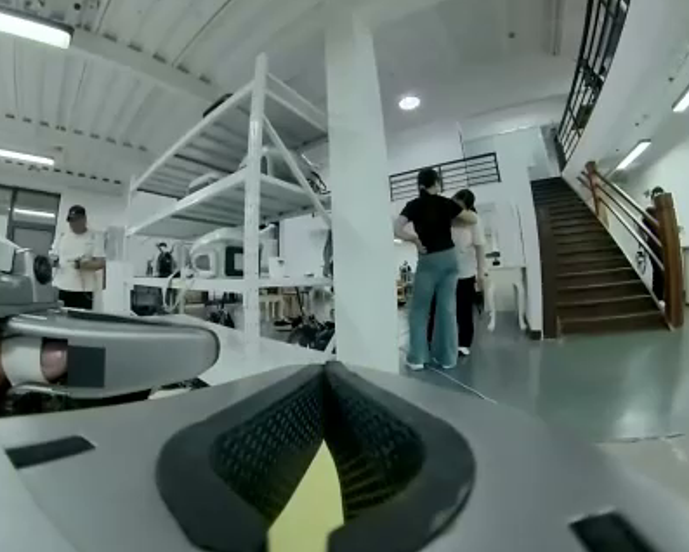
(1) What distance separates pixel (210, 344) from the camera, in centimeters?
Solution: I'd estimate 12.8cm.
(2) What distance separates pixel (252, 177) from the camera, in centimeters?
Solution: I'd estimate 86.5cm.
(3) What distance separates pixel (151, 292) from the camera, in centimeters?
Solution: I'd estimate 426.5cm.
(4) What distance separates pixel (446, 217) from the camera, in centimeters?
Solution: I'd estimate 182.7cm.
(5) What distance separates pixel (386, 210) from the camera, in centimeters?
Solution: I'd estimate 123.8cm.
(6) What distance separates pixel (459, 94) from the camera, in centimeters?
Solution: I'd estimate 498.6cm.
